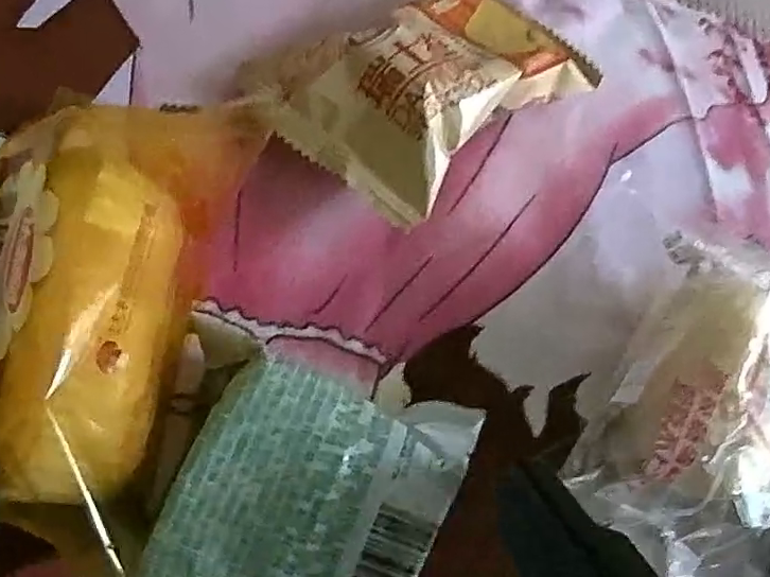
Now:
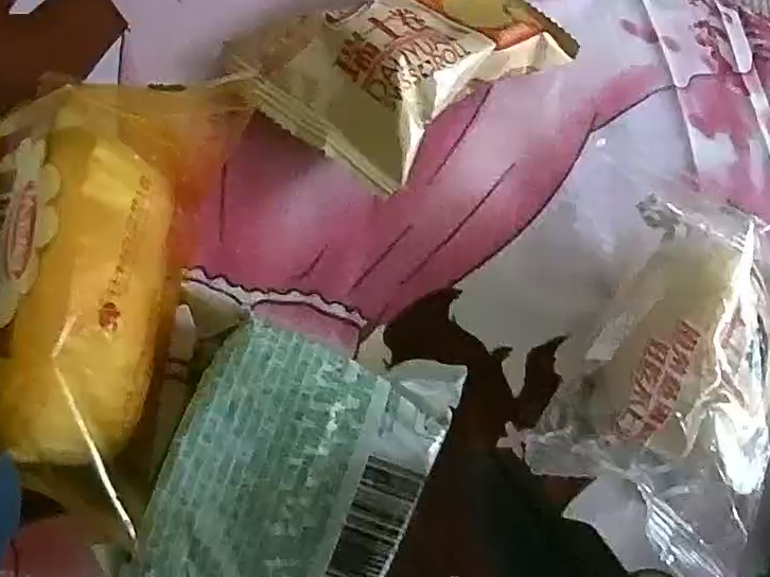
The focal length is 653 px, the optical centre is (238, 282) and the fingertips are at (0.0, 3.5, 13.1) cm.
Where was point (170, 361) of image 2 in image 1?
[176, 396]
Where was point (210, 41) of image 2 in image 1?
[225, 62]
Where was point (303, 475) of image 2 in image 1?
[311, 520]
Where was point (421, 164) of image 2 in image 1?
[443, 195]
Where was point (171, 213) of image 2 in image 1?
[181, 241]
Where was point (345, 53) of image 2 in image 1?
[368, 78]
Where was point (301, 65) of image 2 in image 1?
[322, 88]
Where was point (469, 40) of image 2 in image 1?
[495, 67]
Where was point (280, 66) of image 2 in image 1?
[300, 89]
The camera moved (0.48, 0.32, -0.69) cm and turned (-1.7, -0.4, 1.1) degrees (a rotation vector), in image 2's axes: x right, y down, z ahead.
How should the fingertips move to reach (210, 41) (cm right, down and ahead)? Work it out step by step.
In image 1: (225, 62)
Lens distortion: too large to triangulate
Depth ≈ 19.7 cm
Right of the camera ≈ -0.9 cm
Down from the camera ≈ -7.6 cm
From the fingertips = (right, down, depth) - fingertips = (-0.9, -7.6, 19.7) - (0.0, 3.5, 13.1) = (-0.9, -11.1, 6.6) cm
Between the fingers? no
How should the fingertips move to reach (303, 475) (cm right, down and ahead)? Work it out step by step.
In image 1: (311, 520)
Lens distortion: too large to triangulate
Depth ≈ 12.1 cm
Right of the camera = (x - centre x) · depth / focal length = (303 - 238) · 12.1 / 653 = 1.2 cm
Down from the camera = (y - centre y) · depth / focal length = (475 - 282) · 12.1 / 653 = 3.6 cm
From the fingertips = (right, down, depth) - fingertips = (1.2, 3.6, 12.1) - (0.0, 3.5, 13.1) = (1.2, 0.1, -1.0) cm
Between the fingers? yes
